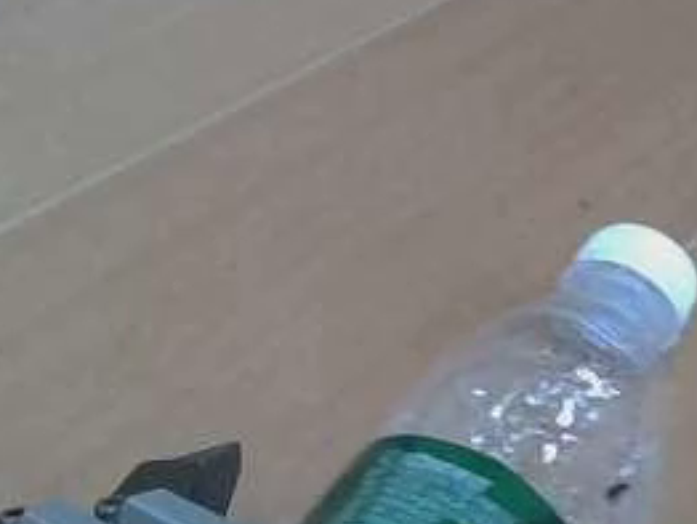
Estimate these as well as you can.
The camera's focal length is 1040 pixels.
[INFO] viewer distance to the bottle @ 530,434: 20.0 centimetres
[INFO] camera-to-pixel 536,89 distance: 35.5 centimetres
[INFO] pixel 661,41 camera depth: 37.5 centimetres
